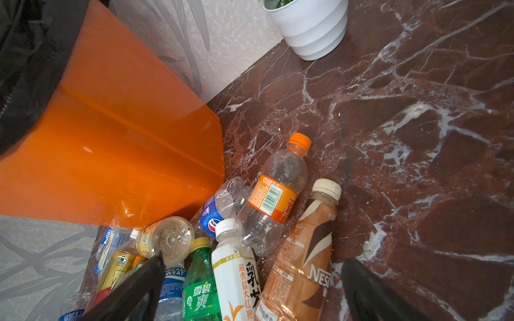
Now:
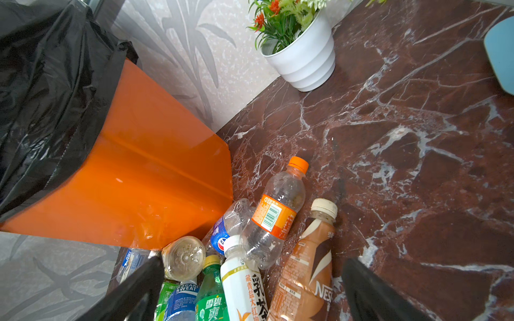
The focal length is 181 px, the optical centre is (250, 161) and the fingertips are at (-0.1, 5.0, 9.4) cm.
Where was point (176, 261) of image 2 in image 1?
[161, 243]
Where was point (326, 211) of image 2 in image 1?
[328, 192]
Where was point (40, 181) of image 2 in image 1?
out of view
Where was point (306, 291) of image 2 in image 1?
[300, 274]
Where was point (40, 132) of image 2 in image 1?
out of view
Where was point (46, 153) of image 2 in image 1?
out of view
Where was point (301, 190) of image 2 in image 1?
[303, 170]
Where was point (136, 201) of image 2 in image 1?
[114, 175]
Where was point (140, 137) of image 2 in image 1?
[115, 100]
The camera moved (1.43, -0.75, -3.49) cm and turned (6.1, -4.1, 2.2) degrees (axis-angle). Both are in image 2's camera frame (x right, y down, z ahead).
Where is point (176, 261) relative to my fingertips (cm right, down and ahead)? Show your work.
Match in image 1: (161, 243)
Lens distortion: small
Corrected for the turn = (161, 243) rotated by (-6.1, 4.1, -2.2) degrees = (176, 268)
Parallax in y = 268 - 261 = 7 px, too small to triangulate
Depth by eye ≈ 29.1 cm
Right of the camera ≈ -11.9 cm
Down from the camera ≈ 15.0 cm
From the fingertips = (right, down, depth) - fingertips = (-11.9, 15.0, 29.1) - (-0.1, 5.0, 9.4) = (-11.8, 10.0, 19.7) cm
Would the fingertips close on that exact spot? no
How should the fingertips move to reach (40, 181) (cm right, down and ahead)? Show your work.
Match in image 1: out of view, so can't triangulate
Depth by eye ≈ 20.8 cm
Right of the camera ≈ -24.3 cm
Down from the camera ≈ 2.1 cm
From the fingertips = (right, down, depth) - fingertips = (-24.3, 2.1, 20.8) - (-0.1, 5.0, 9.4) = (-24.2, -2.9, 11.4) cm
Would the fingertips close on that exact spot? no
